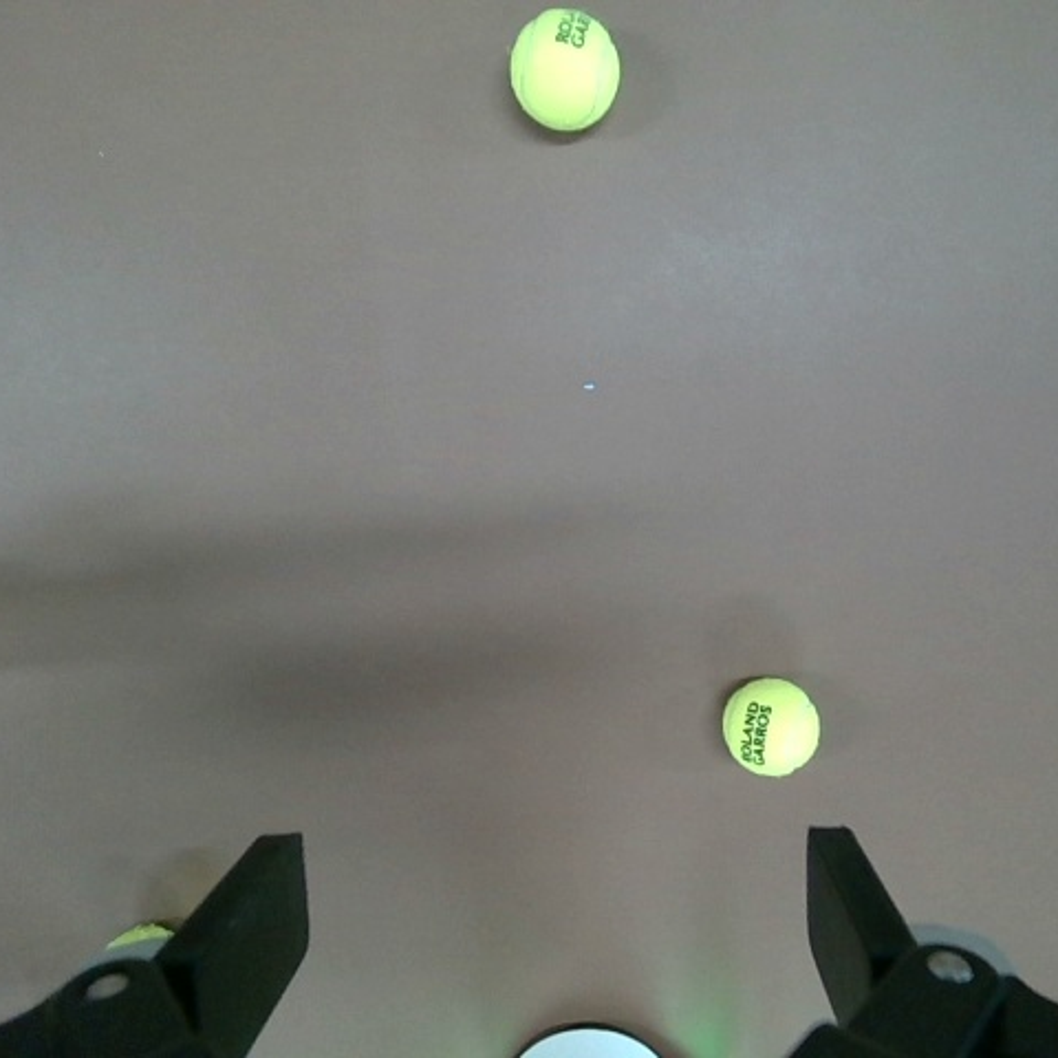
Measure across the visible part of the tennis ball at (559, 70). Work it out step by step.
Actual span ≈ 6.7 cm
Endpoints: (510, 70), (618, 70)
Span in the image = 618 − 510 = 108 px
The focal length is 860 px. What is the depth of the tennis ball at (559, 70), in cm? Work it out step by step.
Depth = focal length × actual span / span in the image = 860 × 6.7 / 108 = 53.4 cm
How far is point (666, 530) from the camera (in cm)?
62.7
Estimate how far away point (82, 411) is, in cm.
61.0
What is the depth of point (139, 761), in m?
0.663
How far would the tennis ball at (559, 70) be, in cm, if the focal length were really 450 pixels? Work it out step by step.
Depth = focal length × actual span / span in the image = 450 × 6.7 / 108 = 27.9 cm
